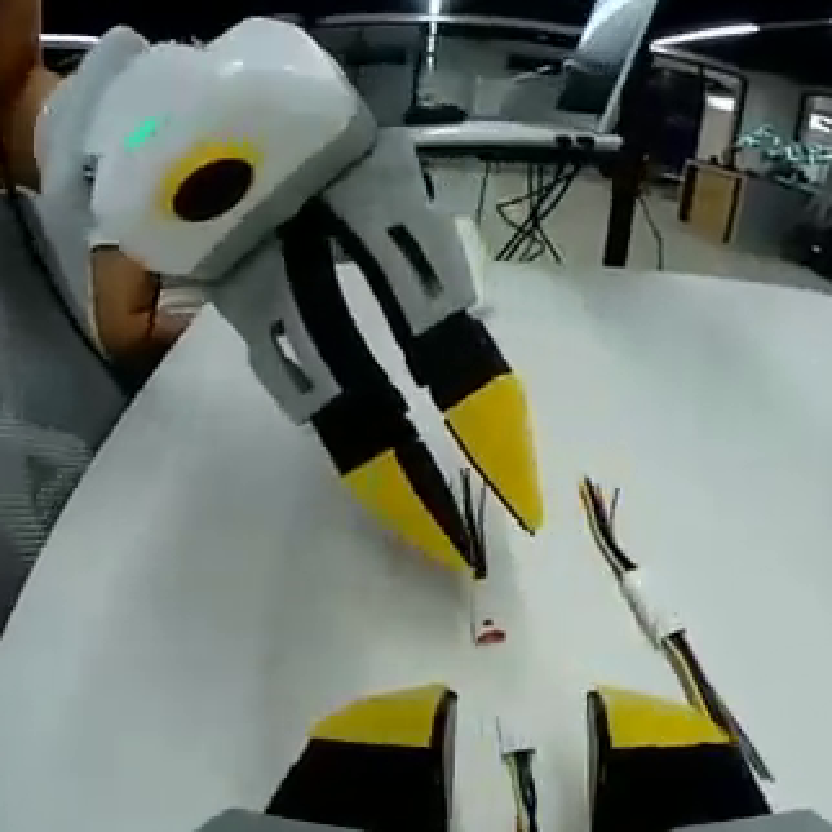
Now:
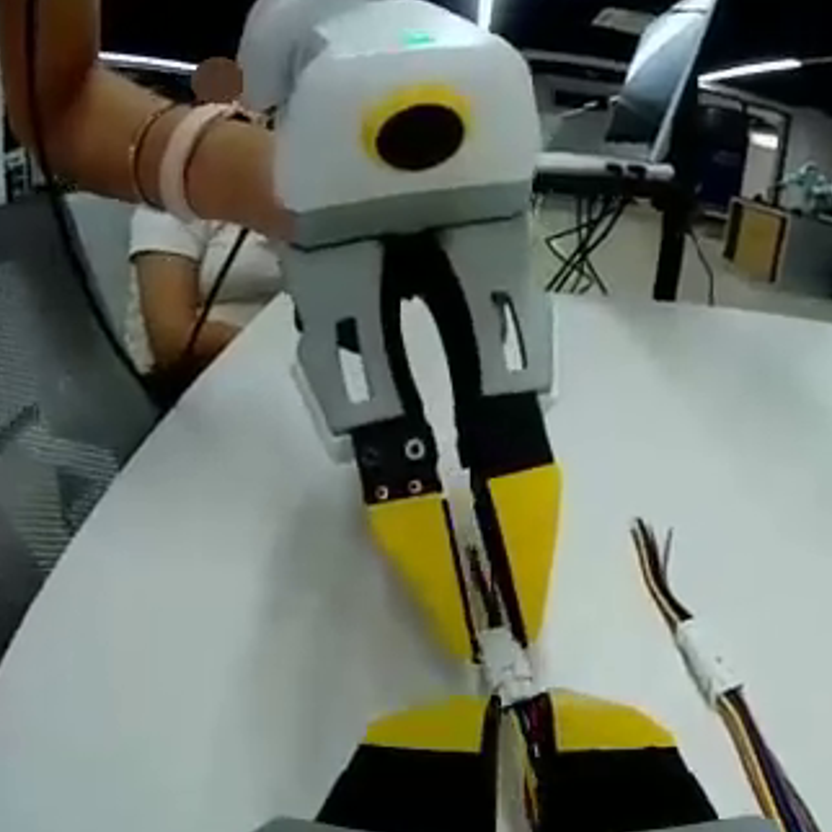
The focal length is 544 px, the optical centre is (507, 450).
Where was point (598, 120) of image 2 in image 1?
[551, 84]
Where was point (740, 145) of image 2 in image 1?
[695, 108]
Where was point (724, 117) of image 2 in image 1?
[679, 80]
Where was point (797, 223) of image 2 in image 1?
[751, 185]
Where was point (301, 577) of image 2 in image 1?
[272, 547]
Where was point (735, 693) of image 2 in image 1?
[678, 637]
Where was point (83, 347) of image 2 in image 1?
[50, 338]
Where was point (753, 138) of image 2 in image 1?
[709, 100]
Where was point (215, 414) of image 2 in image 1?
[180, 395]
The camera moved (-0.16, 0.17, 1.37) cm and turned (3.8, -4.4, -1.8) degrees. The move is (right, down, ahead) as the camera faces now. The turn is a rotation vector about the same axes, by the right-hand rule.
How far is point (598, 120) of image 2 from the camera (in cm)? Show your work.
In image 1: (551, 84)
Lens distortion: too large to triangulate
Depth ≈ 485.5 cm
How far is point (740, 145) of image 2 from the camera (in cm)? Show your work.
In image 1: (695, 108)
Lens distortion: too large to triangulate
Depth ≈ 487.4 cm
